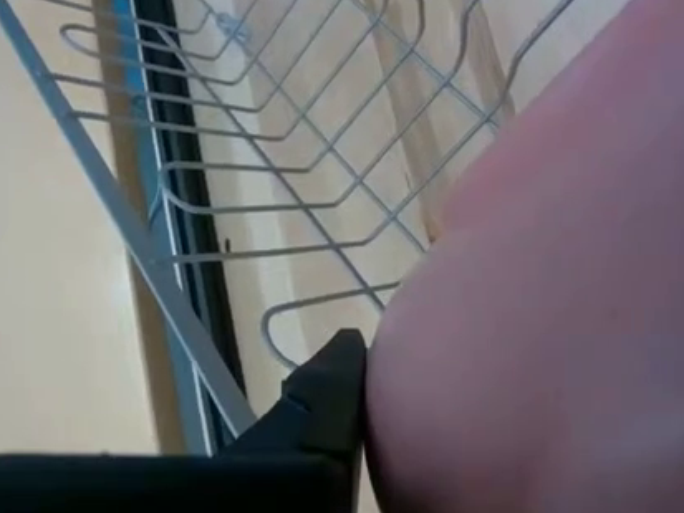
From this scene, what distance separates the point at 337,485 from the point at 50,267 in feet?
1.56

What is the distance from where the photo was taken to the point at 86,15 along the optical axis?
42.5 centimetres

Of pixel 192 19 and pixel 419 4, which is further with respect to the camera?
pixel 192 19

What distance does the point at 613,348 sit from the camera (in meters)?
0.07

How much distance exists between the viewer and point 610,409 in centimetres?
6.5

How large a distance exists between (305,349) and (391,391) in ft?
0.73

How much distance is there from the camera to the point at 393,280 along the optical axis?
0.892 ft

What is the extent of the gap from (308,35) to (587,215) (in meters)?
0.26

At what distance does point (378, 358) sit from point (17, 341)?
0.49 m

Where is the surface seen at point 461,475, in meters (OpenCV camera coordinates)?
(0.013, 0.024, 0.060)

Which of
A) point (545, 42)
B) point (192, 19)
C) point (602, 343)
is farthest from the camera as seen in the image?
point (192, 19)

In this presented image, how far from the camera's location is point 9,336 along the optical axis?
18.62 inches

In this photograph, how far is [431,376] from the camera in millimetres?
75

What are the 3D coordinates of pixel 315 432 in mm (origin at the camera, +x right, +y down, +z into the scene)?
(-3, 21, 64)

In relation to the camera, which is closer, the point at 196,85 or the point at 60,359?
the point at 196,85

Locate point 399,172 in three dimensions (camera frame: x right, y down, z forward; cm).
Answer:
(2.9, -4.2, 27.2)

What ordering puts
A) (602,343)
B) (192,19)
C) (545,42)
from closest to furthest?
(602,343), (545,42), (192,19)

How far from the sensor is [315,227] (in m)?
0.29

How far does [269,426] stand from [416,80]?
234 millimetres

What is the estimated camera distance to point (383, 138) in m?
0.28

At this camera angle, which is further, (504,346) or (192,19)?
(192,19)

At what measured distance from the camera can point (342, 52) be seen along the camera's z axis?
0.955 feet

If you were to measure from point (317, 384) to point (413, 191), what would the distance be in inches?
7.84
